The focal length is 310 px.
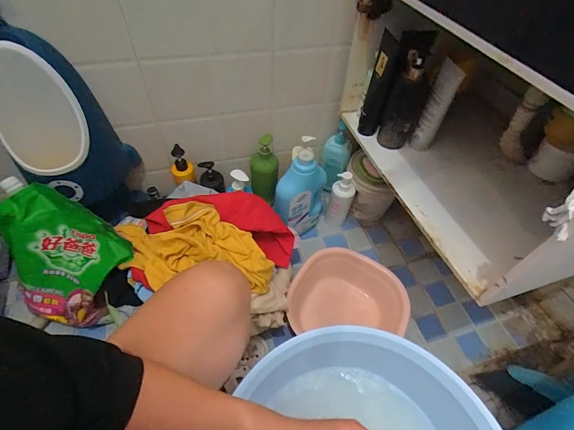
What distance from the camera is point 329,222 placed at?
0.97 metres

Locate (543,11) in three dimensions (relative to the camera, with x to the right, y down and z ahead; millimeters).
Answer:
(532, -423, 634)

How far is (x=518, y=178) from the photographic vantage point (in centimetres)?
68.5

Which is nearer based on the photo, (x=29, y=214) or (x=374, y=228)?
(x=29, y=214)

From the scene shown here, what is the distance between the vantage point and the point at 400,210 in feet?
3.18

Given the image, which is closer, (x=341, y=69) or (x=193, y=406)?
(x=193, y=406)

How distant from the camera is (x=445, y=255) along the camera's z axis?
546 mm

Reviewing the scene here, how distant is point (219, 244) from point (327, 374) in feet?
1.07

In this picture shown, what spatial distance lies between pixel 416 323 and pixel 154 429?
2.337 ft

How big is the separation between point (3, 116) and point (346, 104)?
744mm

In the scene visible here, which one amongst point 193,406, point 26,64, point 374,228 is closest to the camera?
point 193,406

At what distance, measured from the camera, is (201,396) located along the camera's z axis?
0.31 m

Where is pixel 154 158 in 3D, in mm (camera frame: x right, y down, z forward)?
(-367, -158, 849)

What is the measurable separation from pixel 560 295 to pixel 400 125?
636 millimetres

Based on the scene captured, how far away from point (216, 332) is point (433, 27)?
691 millimetres

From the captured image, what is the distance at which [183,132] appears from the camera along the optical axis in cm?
81.2

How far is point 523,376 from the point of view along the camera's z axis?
672mm

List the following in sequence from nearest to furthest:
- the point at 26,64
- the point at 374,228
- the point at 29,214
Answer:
the point at 26,64
the point at 29,214
the point at 374,228

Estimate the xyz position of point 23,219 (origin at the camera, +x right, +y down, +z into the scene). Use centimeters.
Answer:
(-55.1, 0.9, 63.9)

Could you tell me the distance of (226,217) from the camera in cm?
69.4

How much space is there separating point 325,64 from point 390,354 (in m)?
0.68

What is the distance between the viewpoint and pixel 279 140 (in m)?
0.93

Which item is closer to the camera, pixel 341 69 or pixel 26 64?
pixel 26 64
